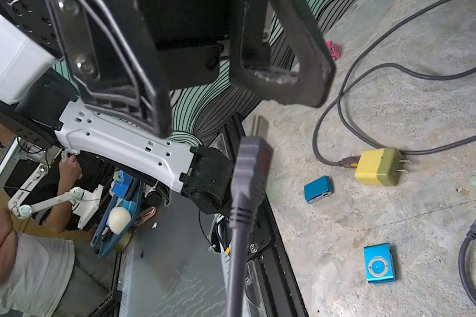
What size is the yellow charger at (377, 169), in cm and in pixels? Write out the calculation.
Real span ~ 4.5 cm
Edge pixels: (377, 186), (378, 149)
Span in the image = sqrt((378 - 377)**2 + (186 - 149)**2) = 37 px
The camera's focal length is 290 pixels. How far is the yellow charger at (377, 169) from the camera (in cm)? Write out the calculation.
Distance from the camera = focal length * real span / span in the image = 290 * 4.5 / 37 = 35.3 cm
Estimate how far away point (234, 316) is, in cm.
8.8
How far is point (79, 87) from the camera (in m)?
0.121
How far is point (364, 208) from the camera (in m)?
0.383
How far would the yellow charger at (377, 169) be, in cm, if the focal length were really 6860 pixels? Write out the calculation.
Distance from the camera = focal length * real span / span in the image = 6860 * 4.5 / 37 = 834.3 cm
